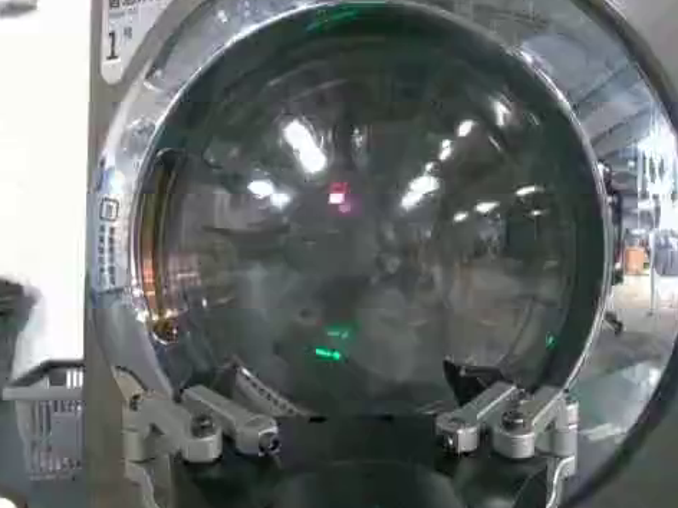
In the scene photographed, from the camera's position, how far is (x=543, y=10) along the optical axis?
42.3 cm

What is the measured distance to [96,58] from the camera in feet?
1.85

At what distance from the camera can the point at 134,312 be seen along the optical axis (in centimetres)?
47.7

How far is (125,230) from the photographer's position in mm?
481

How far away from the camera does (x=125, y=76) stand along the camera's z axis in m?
0.54

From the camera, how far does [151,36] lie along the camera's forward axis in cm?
52.4

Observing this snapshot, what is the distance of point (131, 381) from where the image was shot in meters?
0.48
